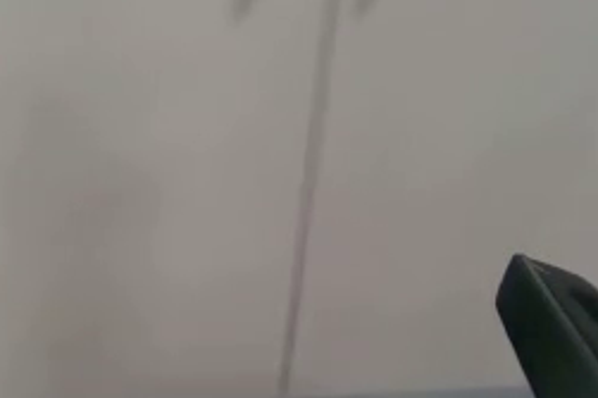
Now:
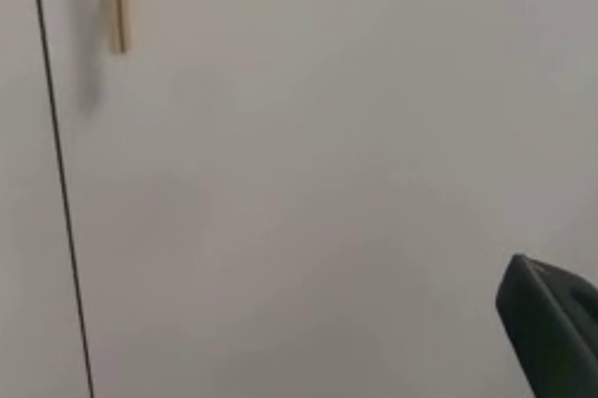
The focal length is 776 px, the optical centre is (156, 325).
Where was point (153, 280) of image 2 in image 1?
[371, 182]
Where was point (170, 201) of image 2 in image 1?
[402, 110]
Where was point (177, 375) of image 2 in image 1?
[368, 274]
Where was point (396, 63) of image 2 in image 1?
out of view
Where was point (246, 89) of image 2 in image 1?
[485, 12]
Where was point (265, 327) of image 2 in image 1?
[452, 230]
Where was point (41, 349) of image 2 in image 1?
[262, 245]
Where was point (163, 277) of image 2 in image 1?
[379, 180]
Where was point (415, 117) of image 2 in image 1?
out of view
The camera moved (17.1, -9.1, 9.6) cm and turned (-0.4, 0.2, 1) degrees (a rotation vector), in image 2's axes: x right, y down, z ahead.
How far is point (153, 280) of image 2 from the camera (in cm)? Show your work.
Match in image 1: (371, 182)
Lens distortion: small
Without the rotation = (371, 182) rotated by (0.4, -0.2, -1) degrees = (366, 173)
Shift in x = 366 − 153 = 213 px
Pixels from centre = 366 − 156 = 210 px
Depth = (focal length × move right − pixels from centre × move ahead) / shift = (776 × 17.1 − 210 × 9.6) / 213 = (13269.6 − 2016) / 213 = 11253.6 / 213 = 52.8 cm
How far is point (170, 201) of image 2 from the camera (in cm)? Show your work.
Match in image 1: (402, 110)
Lens distortion: small
Without the rotation = (402, 110) rotated by (0.4, -0.2, -1) degrees = (396, 100)
Shift in x = 396 − 170 = 226 px
Pixels from centre = 396 − 156 = 240 px
Depth = (focal length × move right − pixels from centre × move ahead) / shift = (776 × 17.1 − 240 × 9.6) / 226 = (13269.6 − 2304) / 226 = 10965.6 / 226 = 48.5 cm
